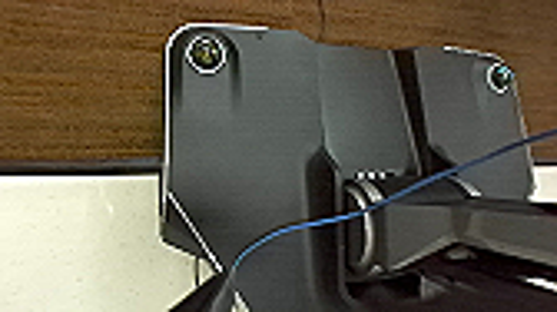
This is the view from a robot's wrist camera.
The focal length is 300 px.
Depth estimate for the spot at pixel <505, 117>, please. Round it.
~57 centimeters.

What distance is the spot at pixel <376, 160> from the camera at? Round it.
~50 centimeters.

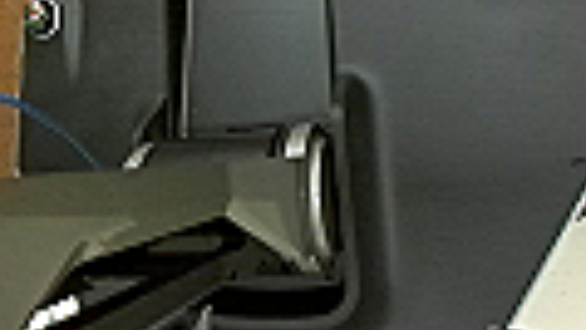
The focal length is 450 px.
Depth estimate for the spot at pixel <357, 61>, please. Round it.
~40 centimeters.

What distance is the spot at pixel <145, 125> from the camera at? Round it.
~49 centimeters.

